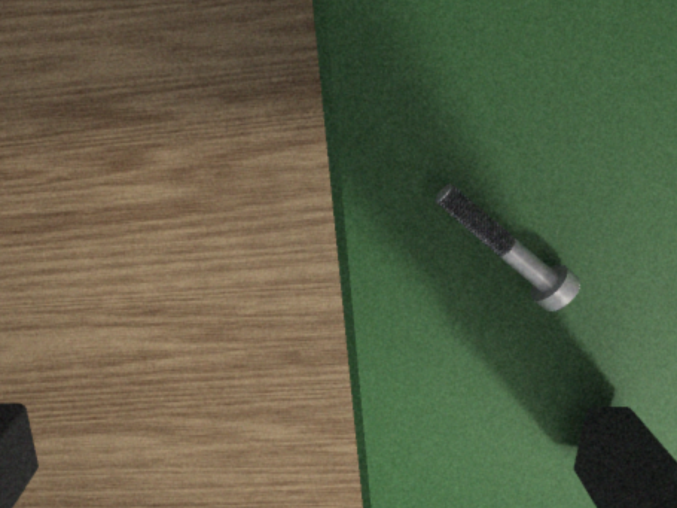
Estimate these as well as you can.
Q: Say the depth of the bolt seen at <546, 280>. [mm]
A: Maybe 95 mm.
Q: depth of the spot at <124, 172>
[mm]
A: 744 mm from the camera.
Q: Please determine whether the spot at <393, 468> is closer to the camera than the spot at <103, 368>.
A: Yes.
